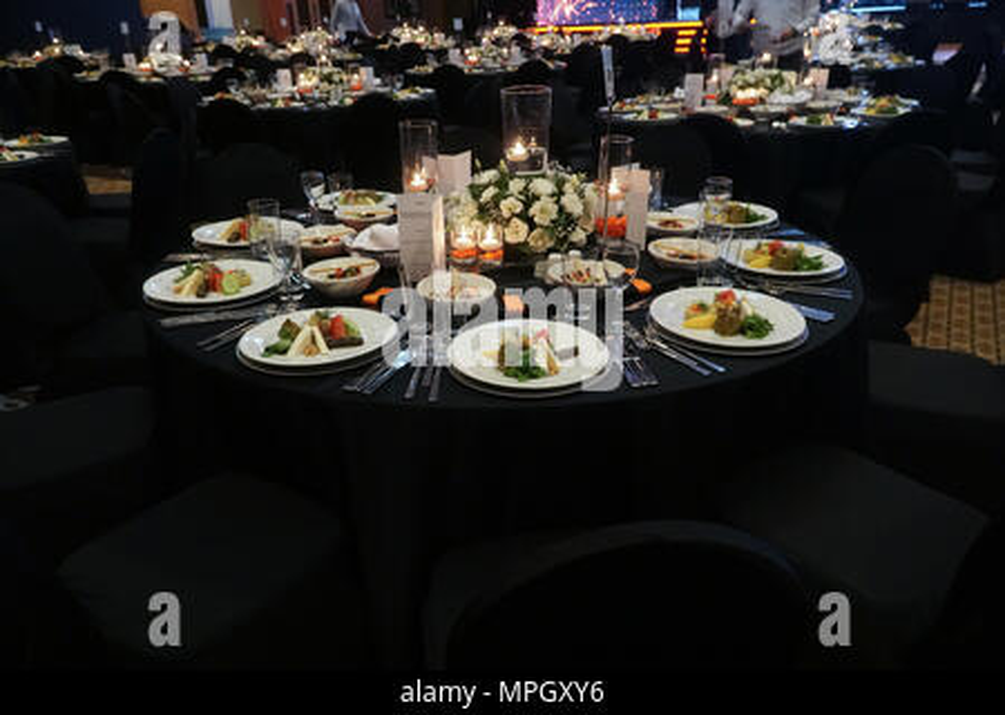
Tell me if the tall glass hurricane vase @ x=525, y=128 is beyond 5 metres from the camera. no
is the stemmed glass @ x=286, y=262 behind the point at x=108, y=588 depth-wise yes
Given the white dinner plate @ x=342, y=356 and the flower arrangement @ x=528, y=208, return the one closer to the camera. Tell me briefly. It's the white dinner plate.
How much distance separates the camera from the silver knife @ x=215, y=318? [meters] Tell me briefly. Maybe 1.77 metres.
